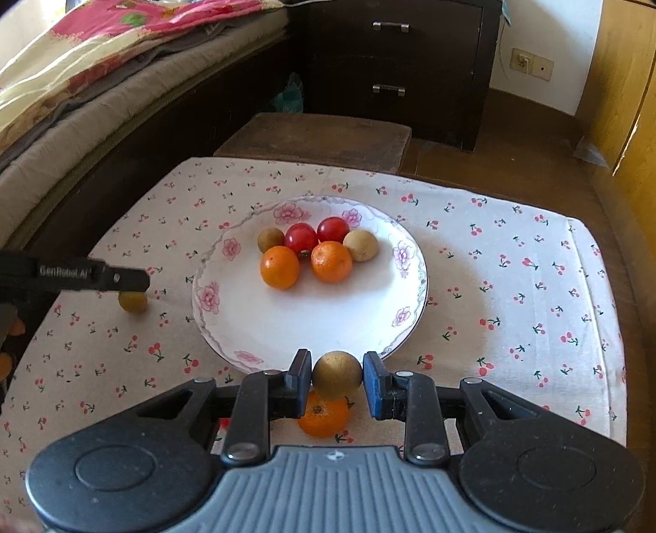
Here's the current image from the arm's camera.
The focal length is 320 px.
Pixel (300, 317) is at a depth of 24.9 cm.
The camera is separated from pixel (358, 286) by 26.4 cm.
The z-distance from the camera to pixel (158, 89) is 40.1 cm.
